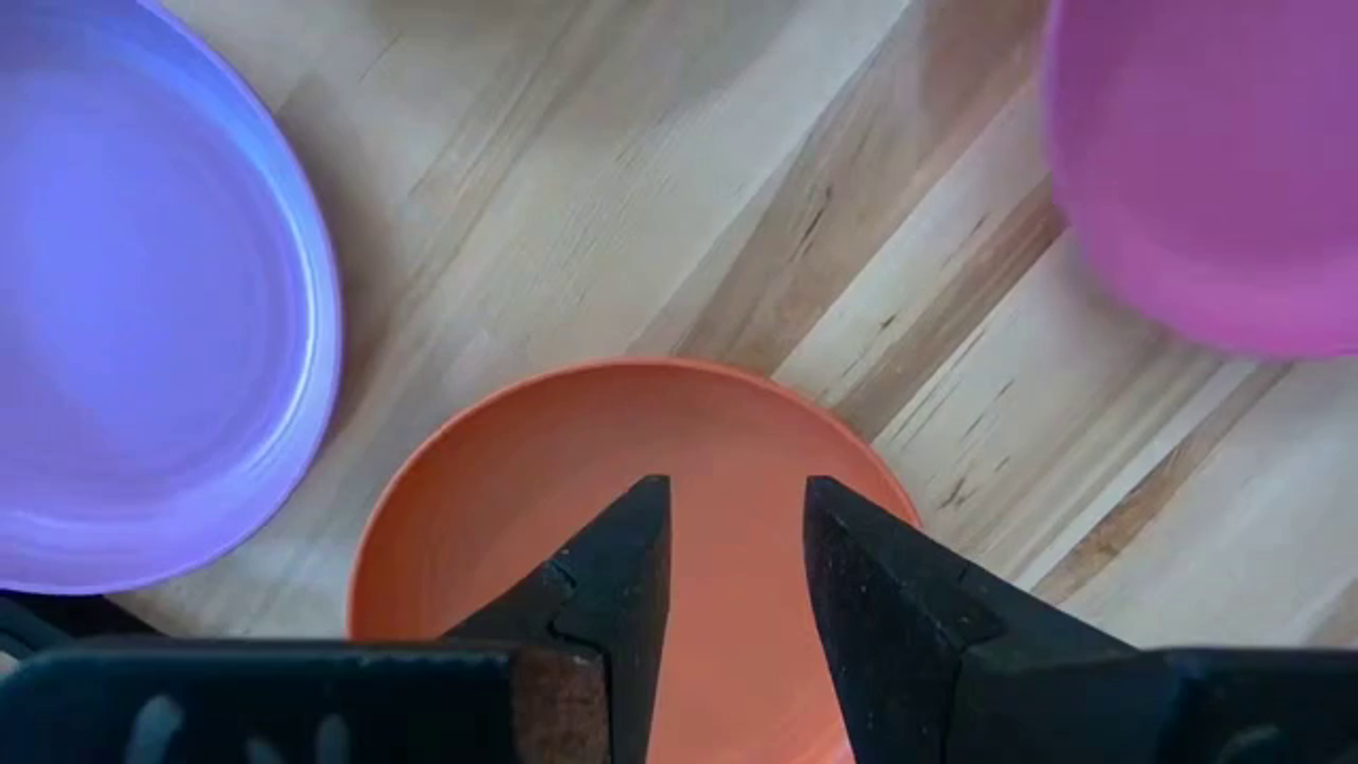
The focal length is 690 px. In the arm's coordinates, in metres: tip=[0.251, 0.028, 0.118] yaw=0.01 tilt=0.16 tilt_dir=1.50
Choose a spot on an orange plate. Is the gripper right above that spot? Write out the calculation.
Orange plate: at (531, 489)
Going straight down, the gripper lands at: (713, 383)
Gap right in the image: about -0.062 m
Gap up in the image: about -0.040 m
Image right, in the arm's axes = (cos(yaw), sin(yaw)) = (cos(0.01), sin(0.01)) = (1.000, 0.010)
Image up, in the arm's axes = (-sin(yaw), cos(yaw)) = (-0.010, 1.000)
Move = gap right * image right + gap up * image up = -0.062 * (1.000, 0.010) + (-0.040) * (-0.010, 1.000) = (-0.062, -0.041) m
Target = tip + move = (0.251, 0.028) + (-0.062, -0.041) = (0.189, -0.013) m
Length of the move = sqrt((-0.062)^2 + (-0.041)^2) = 0.074 m
Lined up (within 0.02 m)? 0.074 >= 0.02, so no
